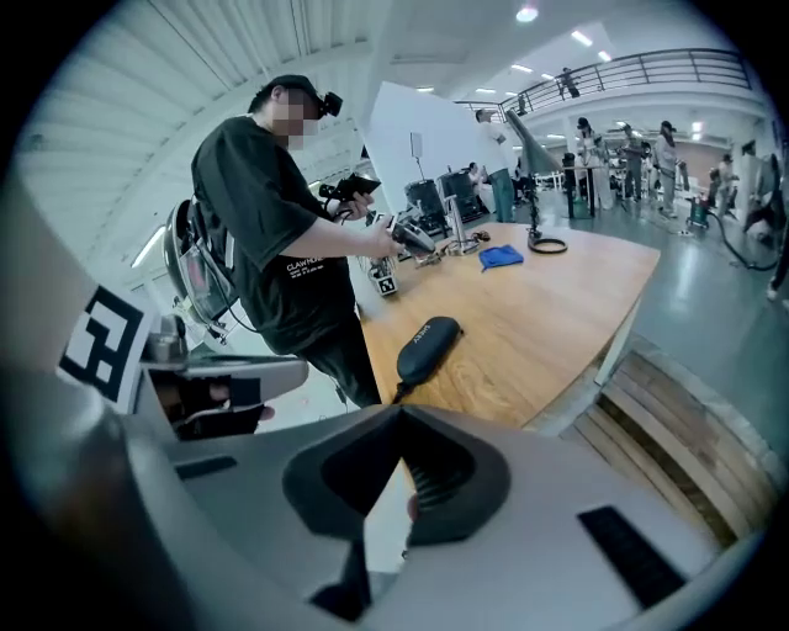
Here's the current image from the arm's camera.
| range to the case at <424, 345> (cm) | 33 |
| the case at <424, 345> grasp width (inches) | 3 |
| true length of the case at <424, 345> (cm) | 17 |
